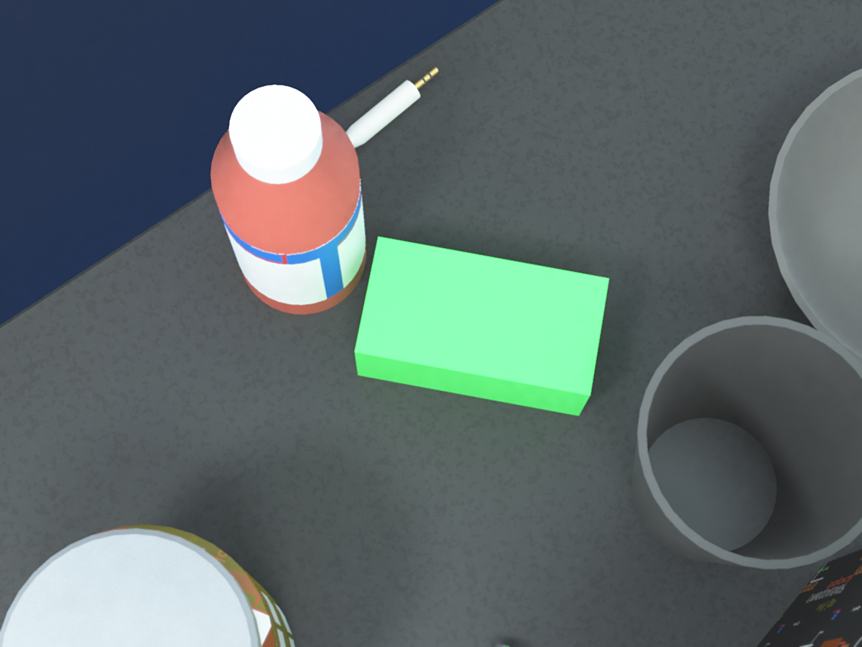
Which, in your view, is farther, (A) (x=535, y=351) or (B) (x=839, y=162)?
(B) (x=839, y=162)

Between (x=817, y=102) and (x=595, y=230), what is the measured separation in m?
0.104

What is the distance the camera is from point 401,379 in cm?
59.8

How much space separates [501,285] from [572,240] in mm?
60

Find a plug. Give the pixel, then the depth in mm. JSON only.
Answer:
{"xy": [388, 109], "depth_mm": 626}

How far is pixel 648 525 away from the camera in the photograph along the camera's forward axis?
0.575 metres

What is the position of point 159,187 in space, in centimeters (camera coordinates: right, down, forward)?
(-18.5, -9.3, 100.6)

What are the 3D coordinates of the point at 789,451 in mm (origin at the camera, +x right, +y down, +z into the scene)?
(140, 50, 574)

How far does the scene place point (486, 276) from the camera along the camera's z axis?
576 mm

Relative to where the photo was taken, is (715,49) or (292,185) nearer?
(292,185)

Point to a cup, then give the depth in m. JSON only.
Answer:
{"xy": [752, 446], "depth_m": 0.595}

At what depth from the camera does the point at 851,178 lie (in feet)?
2.046

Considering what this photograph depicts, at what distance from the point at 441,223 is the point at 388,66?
480 mm

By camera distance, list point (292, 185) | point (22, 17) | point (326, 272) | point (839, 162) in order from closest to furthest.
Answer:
point (292, 185) < point (326, 272) < point (839, 162) < point (22, 17)

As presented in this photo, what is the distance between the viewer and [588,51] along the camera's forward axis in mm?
644

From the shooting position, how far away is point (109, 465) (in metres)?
0.593

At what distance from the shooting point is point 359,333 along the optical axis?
1.866ft

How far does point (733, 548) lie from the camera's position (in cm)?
58.4

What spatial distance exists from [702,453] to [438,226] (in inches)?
5.68
